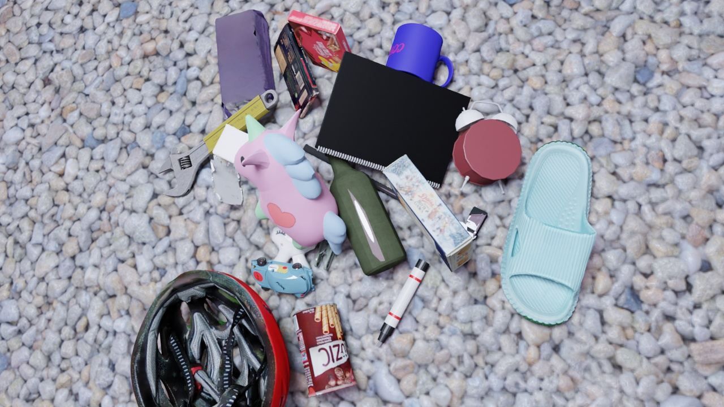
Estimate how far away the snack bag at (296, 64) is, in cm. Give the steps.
Edges: (281, 30), (310, 107)
Actual size ≈ 14.4 cm
Size in pixels = √((310 − 281)² + (107 − 30)²) = 82 px
Focal length ≈ 520 px
Depth = focal length × actual size ÷ size in pixels = 520 × 14.4 ÷ 82 = 91.3 cm
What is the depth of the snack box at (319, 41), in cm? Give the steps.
Edges: (291, 28), (350, 50)
Actual size ≈ 10.5 cm
Size in pixels = √((350 − 291)² + (50 − 28)²) = 63 px
Depth = focal length × actual size ÷ size in pixels = 520 × 10.5 ÷ 63 = 86.7 cm
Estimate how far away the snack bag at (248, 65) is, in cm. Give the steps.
Edges: (224, 15), (235, 112)
Actual size ≈ 17.4 cm
Size in pixels = √((235 − 224)² + (112 − 15)²) = 98 px
Depth = focal length × actual size ÷ size in pixels = 520 × 17.4 ÷ 98 = 92.3 cm
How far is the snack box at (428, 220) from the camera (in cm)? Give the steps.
Edges: (393, 161), (468, 261)
Actual size ≈ 17.4 cm
Size in pixels = √((468 − 393)² + (261 − 161)²) = 125 px
Depth = focal length × actual size ÷ size in pixels = 520 × 17.4 ÷ 125 = 72.4 cm
